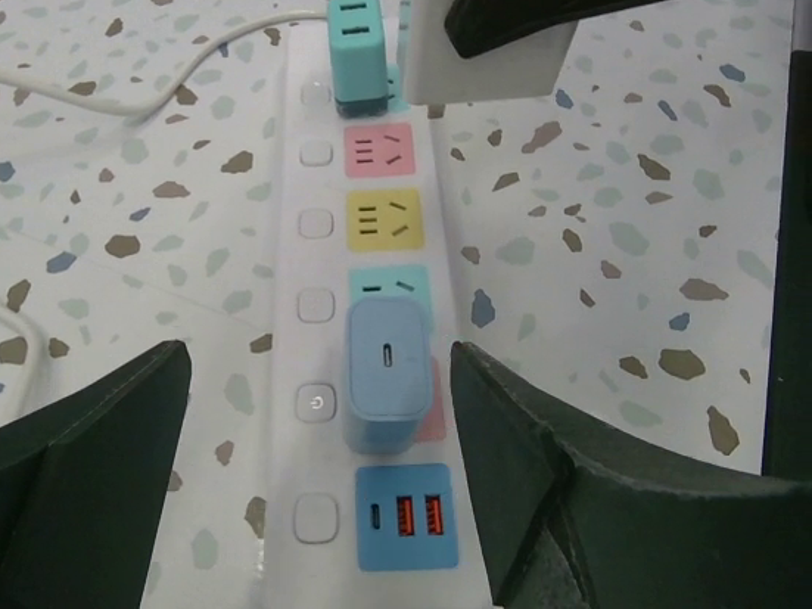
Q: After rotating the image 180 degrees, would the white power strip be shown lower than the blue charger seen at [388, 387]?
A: yes
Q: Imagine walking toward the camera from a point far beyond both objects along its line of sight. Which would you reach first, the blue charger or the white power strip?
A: the white power strip
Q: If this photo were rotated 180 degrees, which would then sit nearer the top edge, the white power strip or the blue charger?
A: the blue charger
